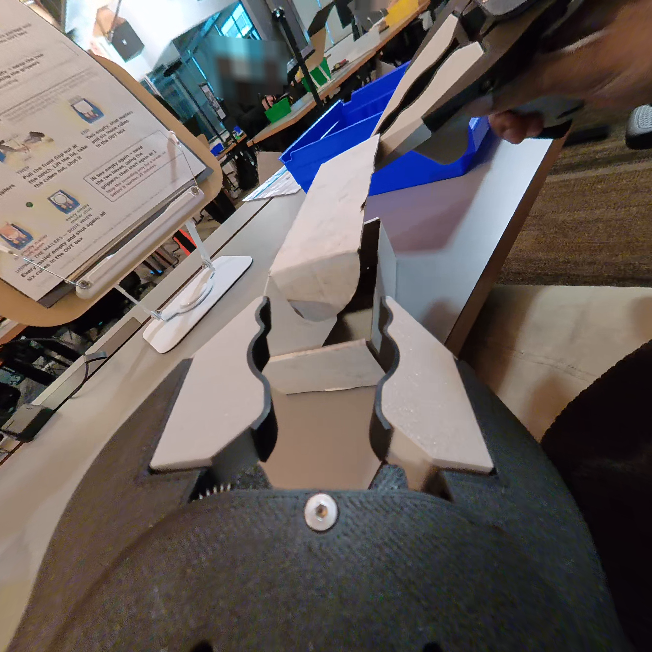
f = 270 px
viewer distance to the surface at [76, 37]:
395.9cm
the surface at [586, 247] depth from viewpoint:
101.0cm
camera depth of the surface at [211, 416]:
7.2cm
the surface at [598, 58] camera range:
15.2cm
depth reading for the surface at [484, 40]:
15.4cm
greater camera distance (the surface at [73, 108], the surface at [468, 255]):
The surface at [73, 108]
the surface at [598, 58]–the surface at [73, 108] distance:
53.2cm
